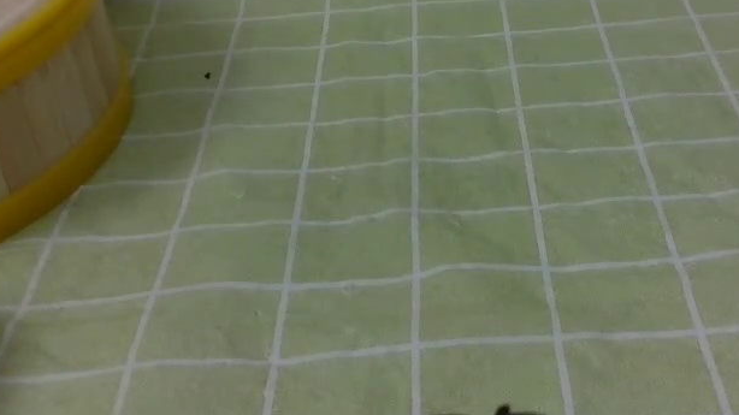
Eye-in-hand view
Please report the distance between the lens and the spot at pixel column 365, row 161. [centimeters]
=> 46.2
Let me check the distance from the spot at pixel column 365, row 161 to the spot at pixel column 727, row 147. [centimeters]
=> 15.1
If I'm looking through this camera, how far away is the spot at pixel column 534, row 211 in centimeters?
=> 41.9
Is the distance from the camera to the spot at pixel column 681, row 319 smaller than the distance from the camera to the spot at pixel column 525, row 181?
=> Yep.
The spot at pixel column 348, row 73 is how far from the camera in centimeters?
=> 53.0
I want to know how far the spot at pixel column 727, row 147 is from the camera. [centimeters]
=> 44.1
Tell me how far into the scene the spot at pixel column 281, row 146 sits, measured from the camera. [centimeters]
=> 48.1
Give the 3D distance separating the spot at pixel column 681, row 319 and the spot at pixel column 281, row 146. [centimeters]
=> 20.0
